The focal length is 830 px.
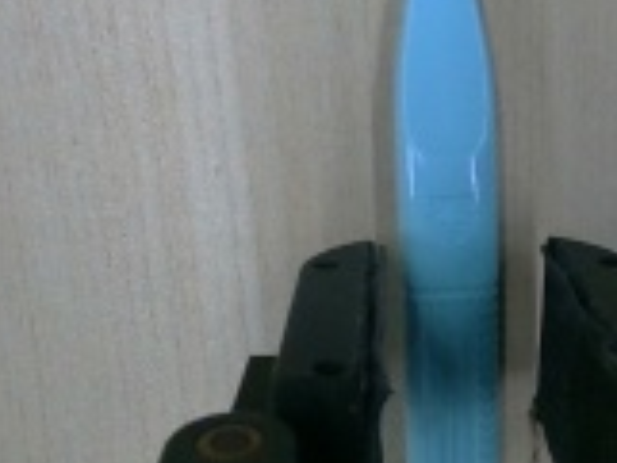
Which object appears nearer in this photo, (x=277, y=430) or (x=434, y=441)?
(x=277, y=430)

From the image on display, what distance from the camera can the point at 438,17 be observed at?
4.05 inches

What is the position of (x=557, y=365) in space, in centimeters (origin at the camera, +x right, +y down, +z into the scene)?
(2.6, 1.4, 8.5)

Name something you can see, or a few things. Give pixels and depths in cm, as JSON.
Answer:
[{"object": "blue toothbrush", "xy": [446, 174], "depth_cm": 9.9}]

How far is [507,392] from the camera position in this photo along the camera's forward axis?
98 millimetres

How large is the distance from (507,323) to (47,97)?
0.215 ft

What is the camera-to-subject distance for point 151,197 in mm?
114

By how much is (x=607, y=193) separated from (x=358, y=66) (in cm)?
3.7

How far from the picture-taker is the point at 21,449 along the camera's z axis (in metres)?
0.124

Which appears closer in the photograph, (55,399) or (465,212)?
(465,212)

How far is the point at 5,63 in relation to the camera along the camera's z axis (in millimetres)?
112

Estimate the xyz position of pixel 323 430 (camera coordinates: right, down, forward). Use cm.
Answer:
(0.1, 1.7, 7.0)

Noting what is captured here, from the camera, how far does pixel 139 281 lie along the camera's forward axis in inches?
4.60

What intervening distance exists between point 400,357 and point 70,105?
0.054 metres

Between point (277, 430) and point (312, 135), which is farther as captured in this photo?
point (312, 135)

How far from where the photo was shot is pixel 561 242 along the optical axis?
0.100 metres

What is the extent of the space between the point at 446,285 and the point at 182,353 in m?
0.043

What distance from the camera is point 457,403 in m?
0.095
